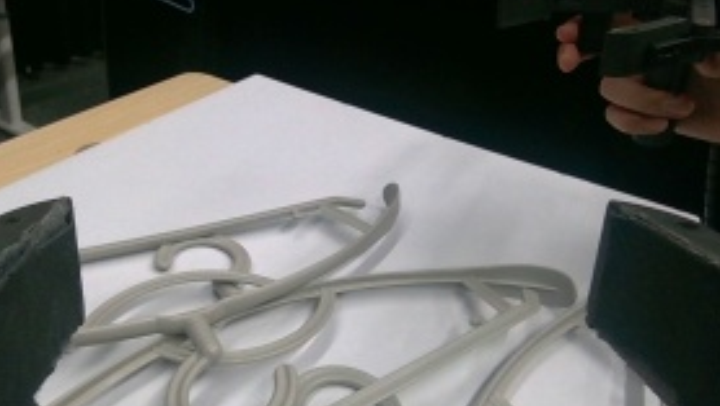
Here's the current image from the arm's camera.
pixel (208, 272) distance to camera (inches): 14
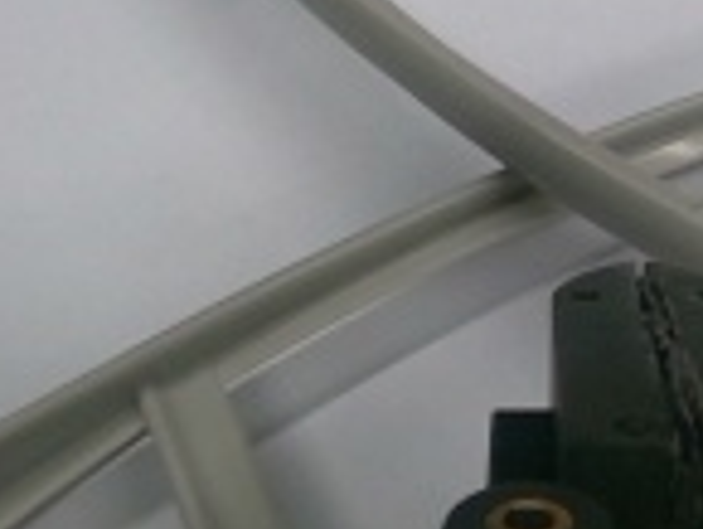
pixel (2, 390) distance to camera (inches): 7
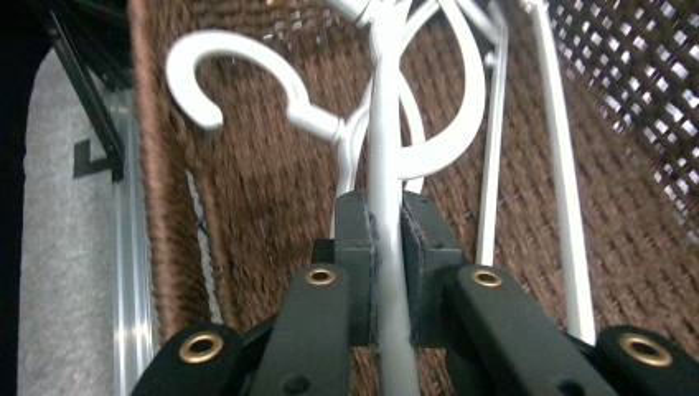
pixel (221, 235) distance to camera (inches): 6
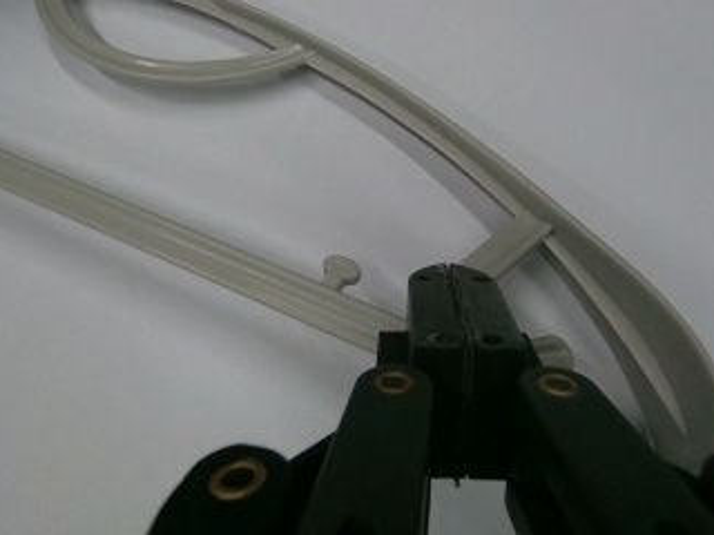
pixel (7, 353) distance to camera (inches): 6
